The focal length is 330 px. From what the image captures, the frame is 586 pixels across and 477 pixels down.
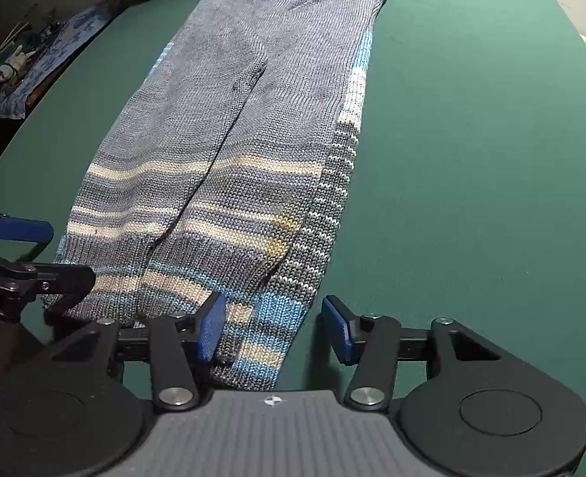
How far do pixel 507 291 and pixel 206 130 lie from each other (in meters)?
0.226

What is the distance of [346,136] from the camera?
0.198 metres

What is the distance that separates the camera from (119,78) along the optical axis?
329 millimetres

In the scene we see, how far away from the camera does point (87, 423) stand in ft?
0.138

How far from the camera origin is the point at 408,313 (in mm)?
166

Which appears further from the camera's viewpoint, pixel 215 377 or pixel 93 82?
pixel 93 82

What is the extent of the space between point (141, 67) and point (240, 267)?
1.026 feet

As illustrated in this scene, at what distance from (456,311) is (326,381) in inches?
3.13

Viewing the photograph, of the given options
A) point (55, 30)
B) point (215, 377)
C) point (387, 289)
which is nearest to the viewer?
point (215, 377)

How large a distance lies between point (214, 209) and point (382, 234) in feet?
0.331

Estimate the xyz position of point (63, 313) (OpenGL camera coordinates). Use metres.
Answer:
(-0.158, -0.055, -0.182)

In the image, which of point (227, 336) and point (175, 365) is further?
point (227, 336)

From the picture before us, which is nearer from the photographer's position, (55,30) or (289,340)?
(289,340)

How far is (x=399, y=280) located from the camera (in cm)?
17.4

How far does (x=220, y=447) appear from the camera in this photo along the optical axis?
0.045 metres

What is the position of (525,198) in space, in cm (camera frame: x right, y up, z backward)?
(15.5, 2.4, -17.6)

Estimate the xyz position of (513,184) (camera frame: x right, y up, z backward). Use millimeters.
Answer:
(149, 34, -182)

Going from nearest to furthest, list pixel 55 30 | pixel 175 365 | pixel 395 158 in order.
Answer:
pixel 175 365 < pixel 395 158 < pixel 55 30

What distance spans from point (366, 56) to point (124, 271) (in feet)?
0.802

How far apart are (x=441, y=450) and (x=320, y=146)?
174 millimetres

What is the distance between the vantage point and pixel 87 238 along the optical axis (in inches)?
7.84

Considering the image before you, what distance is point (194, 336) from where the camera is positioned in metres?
0.085

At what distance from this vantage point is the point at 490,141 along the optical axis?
0.198 meters
